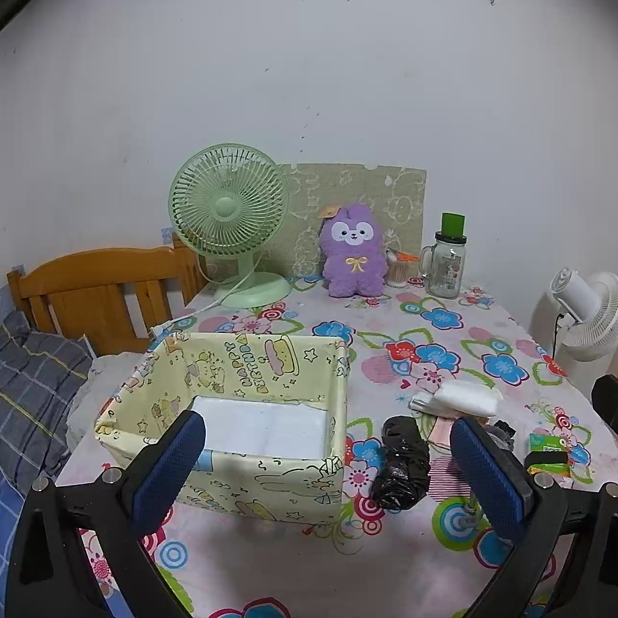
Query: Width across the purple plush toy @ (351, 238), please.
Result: 13 cm
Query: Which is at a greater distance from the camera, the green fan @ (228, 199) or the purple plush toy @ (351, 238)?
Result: The purple plush toy
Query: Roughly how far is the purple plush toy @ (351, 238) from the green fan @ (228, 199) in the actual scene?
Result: 28 cm
